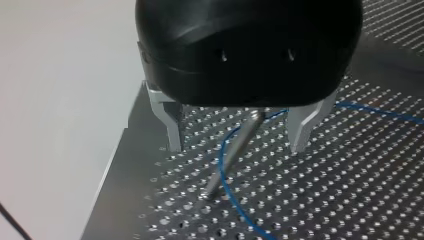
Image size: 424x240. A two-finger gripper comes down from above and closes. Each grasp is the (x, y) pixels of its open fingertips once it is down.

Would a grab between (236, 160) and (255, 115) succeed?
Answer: Yes

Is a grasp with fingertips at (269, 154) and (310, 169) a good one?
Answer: No

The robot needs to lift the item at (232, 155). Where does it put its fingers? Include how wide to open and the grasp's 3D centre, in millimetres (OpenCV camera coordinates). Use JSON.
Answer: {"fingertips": [[223, 132], [264, 147]], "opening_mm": 34, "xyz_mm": [22, 8, 234]}

